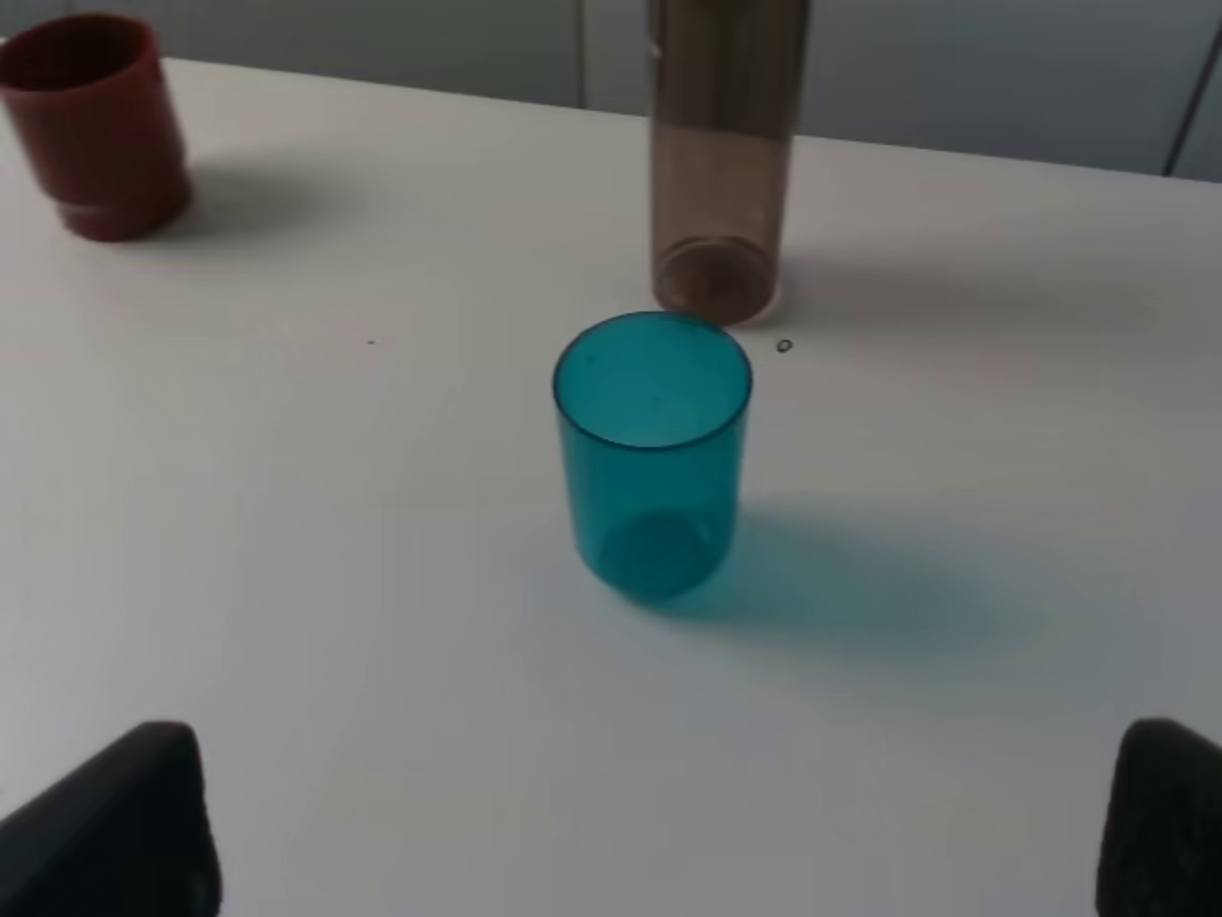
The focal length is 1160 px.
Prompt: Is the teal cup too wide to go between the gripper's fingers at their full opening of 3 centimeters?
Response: yes

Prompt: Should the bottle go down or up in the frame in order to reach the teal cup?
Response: down

